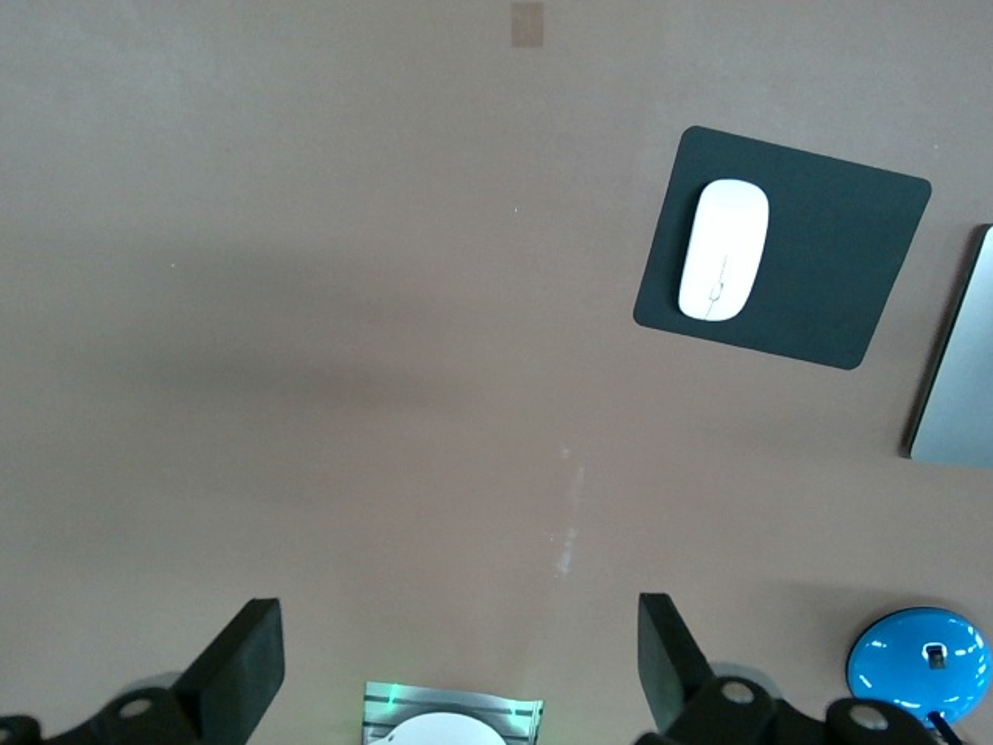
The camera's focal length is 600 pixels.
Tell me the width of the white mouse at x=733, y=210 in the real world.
2.3 in.
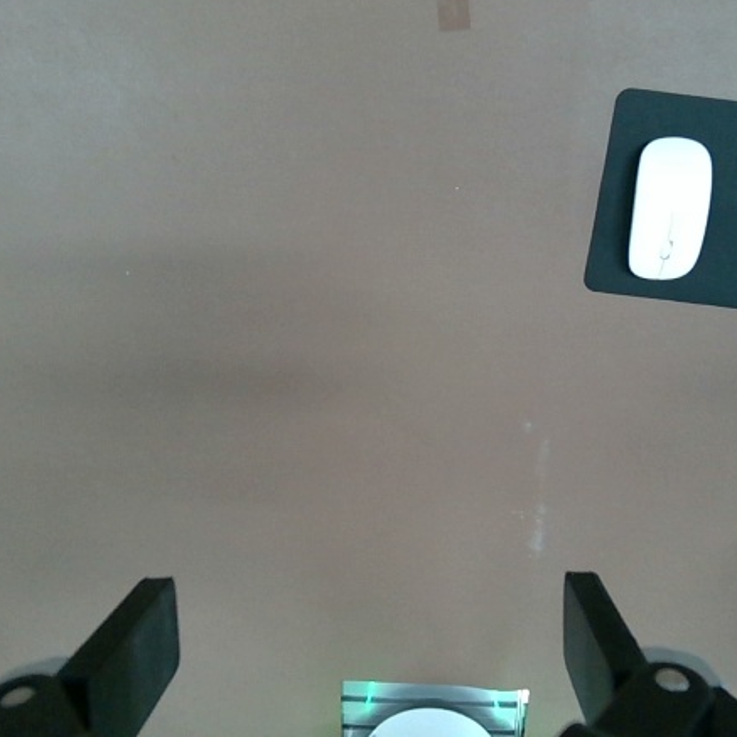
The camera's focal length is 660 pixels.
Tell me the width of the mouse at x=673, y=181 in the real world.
2.2 in.
